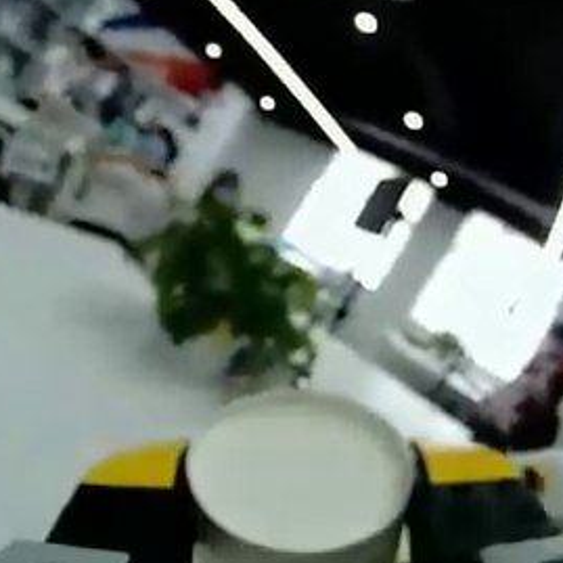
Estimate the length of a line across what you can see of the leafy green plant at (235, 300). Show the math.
Physical size: about 36.2 cm
Opposite edges: (172, 222), (297, 377)
Apparent size = sqrt((297 - 172)^2 + (377 - 222)^2) = 199 px
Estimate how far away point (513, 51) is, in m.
2.58
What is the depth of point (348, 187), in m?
5.77
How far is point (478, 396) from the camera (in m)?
2.87
